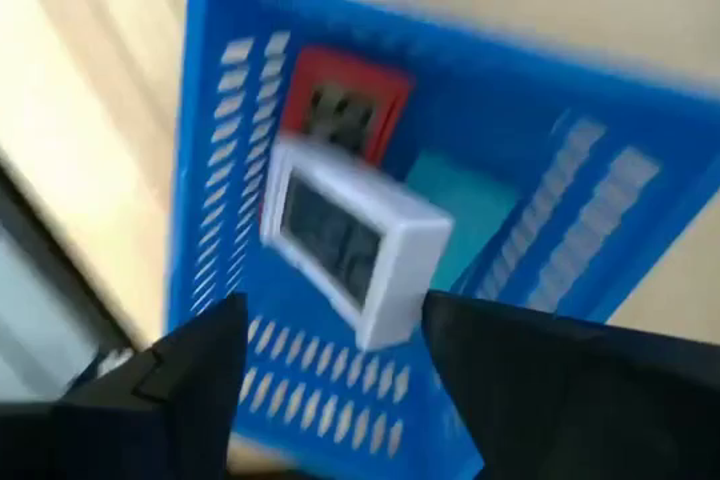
<question>Checking: how far is the red clock from my camera right now? Report lengths in inches. Leave out the unit.</question>
<answer>5.4</answer>
<question>in the cam frame, jaws up or down toward the red clock</question>
<answer>up</answer>
<question>How should the jaws travel relative to themselves to get to the blue basket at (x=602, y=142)? Report lengths in inches. Leave out the unit. Count right and down and forward as positive.</question>
<answer>(2.8, -1.5, 0.8)</answer>
<question>What's the lateral misalignment of the red clock relative to the jaws? Report lengths in inches. Leave out the unit. Count right as positive.</question>
<answer>0.2</answer>
